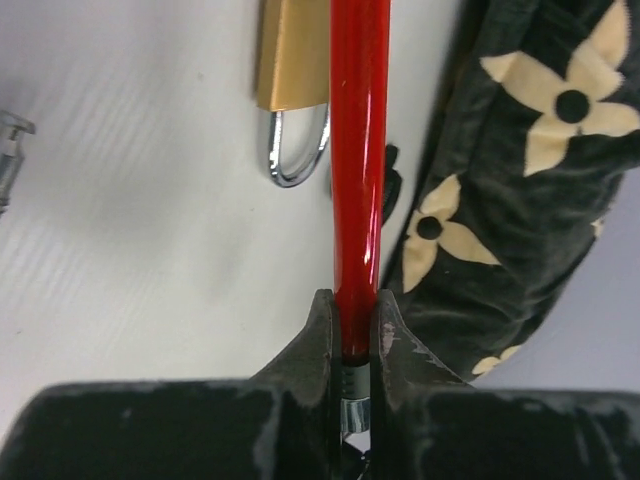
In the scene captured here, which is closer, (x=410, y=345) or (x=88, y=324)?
(x=410, y=345)

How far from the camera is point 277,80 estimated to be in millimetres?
189

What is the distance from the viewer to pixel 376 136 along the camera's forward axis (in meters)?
0.094

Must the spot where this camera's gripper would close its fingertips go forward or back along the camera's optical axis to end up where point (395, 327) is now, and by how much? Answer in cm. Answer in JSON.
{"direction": "back", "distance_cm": 4.5}

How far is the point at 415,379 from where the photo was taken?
2.91 inches

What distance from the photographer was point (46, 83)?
12.8 centimetres

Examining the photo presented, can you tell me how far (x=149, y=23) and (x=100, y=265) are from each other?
88 mm

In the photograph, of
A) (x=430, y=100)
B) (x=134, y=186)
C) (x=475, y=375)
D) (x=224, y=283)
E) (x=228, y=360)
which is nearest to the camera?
(x=134, y=186)

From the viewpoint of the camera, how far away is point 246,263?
258 millimetres

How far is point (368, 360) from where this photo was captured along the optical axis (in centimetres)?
8.6

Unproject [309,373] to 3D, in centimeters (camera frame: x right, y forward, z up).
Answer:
(-0.2, 7.9, -2.4)

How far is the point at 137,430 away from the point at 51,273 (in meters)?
0.144

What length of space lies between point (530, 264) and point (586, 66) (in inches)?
8.93

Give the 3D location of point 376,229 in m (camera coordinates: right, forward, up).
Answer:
(0.014, 0.106, 0.003)

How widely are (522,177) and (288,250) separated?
0.858ft

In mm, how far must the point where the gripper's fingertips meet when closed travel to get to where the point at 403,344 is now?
56

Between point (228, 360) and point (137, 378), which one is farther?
point (228, 360)

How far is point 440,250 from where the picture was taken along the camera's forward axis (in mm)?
507

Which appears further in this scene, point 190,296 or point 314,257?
point 314,257

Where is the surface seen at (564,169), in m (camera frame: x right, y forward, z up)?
(0.242, 0.404, 0.070)

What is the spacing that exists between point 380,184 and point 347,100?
21 mm

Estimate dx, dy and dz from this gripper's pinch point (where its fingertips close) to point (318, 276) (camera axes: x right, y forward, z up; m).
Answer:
(-0.014, 0.212, -0.011)

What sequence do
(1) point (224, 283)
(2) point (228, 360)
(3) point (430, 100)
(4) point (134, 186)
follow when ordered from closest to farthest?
1. (4) point (134, 186)
2. (1) point (224, 283)
3. (2) point (228, 360)
4. (3) point (430, 100)

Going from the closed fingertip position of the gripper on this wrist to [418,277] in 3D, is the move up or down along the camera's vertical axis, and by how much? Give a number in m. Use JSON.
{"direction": "down", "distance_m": 0.027}

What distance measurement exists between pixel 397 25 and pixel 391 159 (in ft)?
0.372

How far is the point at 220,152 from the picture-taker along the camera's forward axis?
7.84 inches

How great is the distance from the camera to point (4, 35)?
11.6cm
